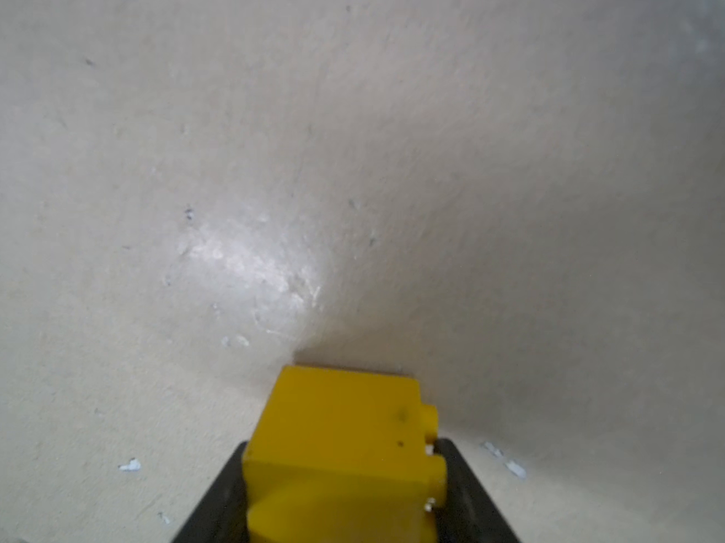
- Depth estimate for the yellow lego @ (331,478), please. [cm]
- Roughly 7.9 centimetres from the viewpoint.
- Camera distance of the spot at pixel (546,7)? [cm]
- Close to 7.8 centimetres.
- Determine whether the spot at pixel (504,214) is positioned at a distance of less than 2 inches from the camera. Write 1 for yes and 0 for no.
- 0
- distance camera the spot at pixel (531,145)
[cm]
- It's roughly 8.7 centimetres from the lens.
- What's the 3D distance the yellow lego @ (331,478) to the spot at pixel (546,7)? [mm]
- Approximately 103 millimetres.
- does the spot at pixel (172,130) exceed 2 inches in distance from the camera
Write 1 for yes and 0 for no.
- 1
